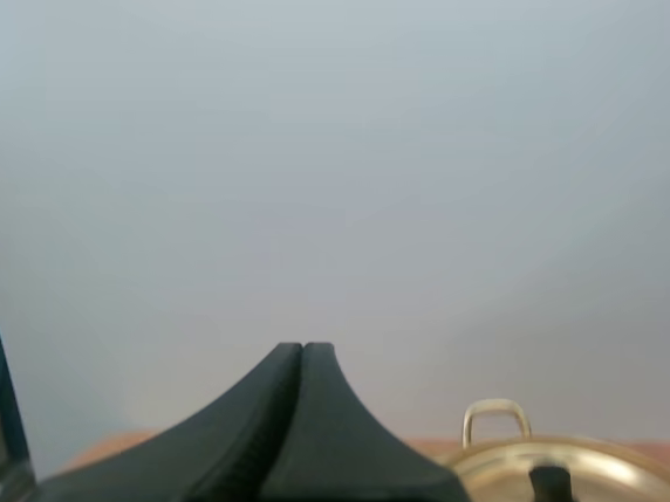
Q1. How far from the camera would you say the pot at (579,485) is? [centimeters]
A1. 27.7cm

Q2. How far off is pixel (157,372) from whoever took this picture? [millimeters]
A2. 525mm

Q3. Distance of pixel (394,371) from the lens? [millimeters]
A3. 480mm

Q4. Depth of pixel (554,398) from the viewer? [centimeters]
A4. 45.9cm

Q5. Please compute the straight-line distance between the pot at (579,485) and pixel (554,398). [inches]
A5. 7.7in

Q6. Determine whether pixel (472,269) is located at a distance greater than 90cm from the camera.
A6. nope

